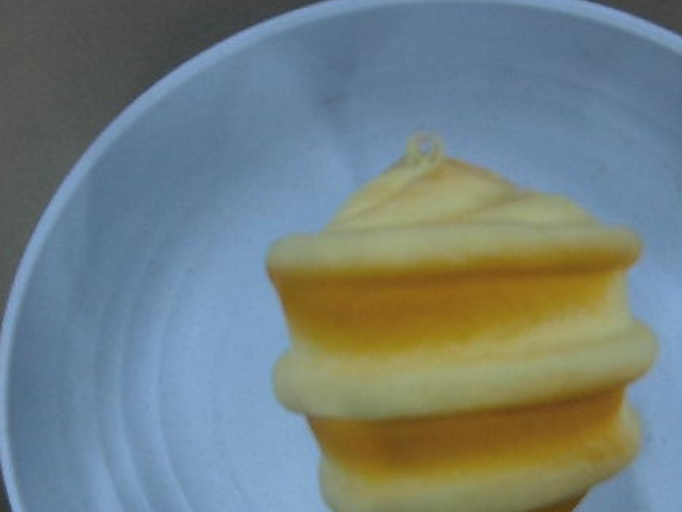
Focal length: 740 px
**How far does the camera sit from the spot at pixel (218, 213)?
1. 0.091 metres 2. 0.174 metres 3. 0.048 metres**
2.

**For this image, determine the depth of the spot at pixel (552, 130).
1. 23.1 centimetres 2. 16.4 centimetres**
2.

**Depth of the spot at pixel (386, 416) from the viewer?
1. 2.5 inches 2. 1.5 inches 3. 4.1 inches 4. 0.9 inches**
3.

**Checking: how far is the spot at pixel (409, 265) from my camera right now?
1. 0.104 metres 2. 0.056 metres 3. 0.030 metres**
1.

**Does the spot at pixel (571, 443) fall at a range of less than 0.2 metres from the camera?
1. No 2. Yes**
2.

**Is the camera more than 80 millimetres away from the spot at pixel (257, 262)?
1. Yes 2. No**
1.

